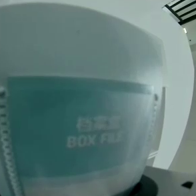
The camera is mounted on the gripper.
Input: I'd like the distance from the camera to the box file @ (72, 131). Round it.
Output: roughly 4 cm
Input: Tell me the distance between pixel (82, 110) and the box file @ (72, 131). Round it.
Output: roughly 1 cm
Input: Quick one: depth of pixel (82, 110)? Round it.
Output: roughly 5 cm
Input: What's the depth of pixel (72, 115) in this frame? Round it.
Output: roughly 4 cm
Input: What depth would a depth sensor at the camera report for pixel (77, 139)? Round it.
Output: roughly 5 cm
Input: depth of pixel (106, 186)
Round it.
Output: roughly 6 cm
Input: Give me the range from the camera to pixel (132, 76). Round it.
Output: roughly 6 cm
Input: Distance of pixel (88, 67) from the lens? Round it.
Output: roughly 5 cm
